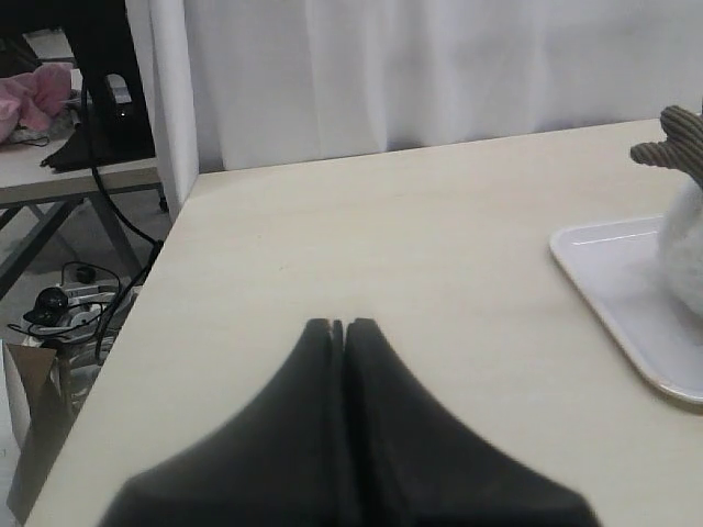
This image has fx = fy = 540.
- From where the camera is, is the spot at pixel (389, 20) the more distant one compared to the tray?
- Yes.
